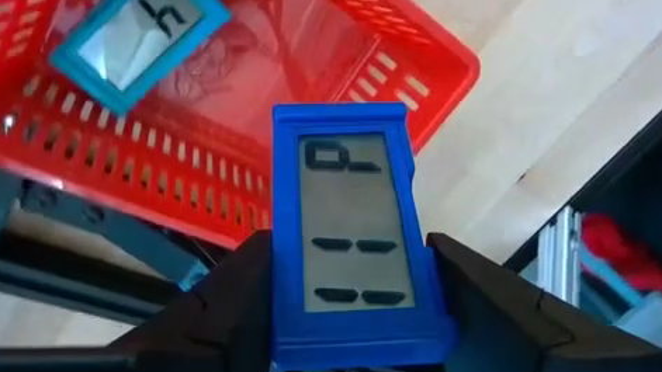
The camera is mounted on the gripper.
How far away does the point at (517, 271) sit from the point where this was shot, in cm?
34 cm

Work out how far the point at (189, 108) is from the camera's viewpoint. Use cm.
20 cm

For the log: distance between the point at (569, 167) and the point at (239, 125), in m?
0.21 m

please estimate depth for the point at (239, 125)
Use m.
0.22 m

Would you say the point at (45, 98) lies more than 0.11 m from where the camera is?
yes

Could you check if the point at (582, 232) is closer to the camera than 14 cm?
no

